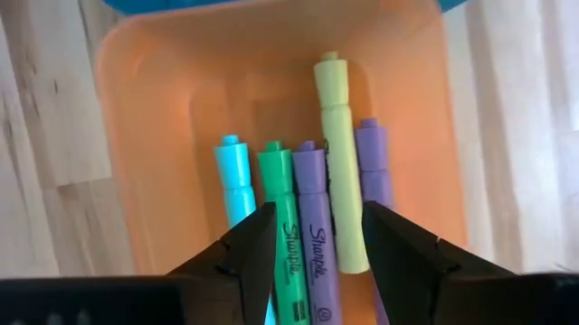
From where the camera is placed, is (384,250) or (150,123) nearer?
(384,250)

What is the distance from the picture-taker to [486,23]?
0.572ft

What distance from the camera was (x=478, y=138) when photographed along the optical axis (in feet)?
0.583

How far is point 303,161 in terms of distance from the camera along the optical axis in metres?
0.162

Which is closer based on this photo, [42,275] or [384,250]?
[384,250]

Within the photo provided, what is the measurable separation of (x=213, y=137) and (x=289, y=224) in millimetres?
68

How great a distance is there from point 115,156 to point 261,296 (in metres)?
0.144

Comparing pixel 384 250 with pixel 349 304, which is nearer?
pixel 384 250

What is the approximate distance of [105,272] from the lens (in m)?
0.179

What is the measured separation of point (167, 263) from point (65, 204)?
0.234 ft

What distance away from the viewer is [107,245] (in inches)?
7.00

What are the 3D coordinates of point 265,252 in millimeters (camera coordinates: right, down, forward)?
(-9, 25, 82)

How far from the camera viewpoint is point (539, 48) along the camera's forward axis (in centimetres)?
17.6

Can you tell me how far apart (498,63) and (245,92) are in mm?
153

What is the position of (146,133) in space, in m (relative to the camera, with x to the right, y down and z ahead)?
(-0.090, -0.017, 0.175)

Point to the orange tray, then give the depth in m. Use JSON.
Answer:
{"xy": [137, 135], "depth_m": 0.175}

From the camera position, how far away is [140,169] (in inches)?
6.93

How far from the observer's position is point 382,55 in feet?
0.569
